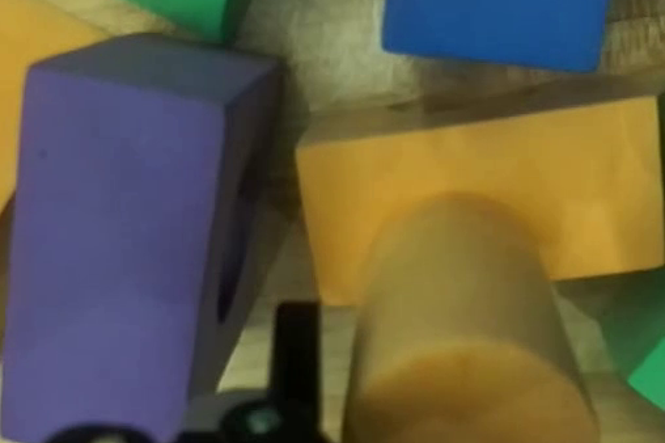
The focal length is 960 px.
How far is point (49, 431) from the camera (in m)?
0.184
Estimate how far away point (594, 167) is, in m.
0.198
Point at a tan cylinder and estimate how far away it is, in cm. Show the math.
Pixel: (466, 357)
Endpoints: (342, 427), (571, 347)
Apparent size = sqrt((571 - 342)^2 + (427 - 347)^2) = 243 px
Physical size ≈ 3.6 cm
Distance from the camera = focal length * physical size / apparent size = 960 * 3.6 / 243 = 14.2 cm
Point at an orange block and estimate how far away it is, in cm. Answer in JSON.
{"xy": [577, 186], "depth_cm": 19.9}
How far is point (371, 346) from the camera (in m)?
0.149
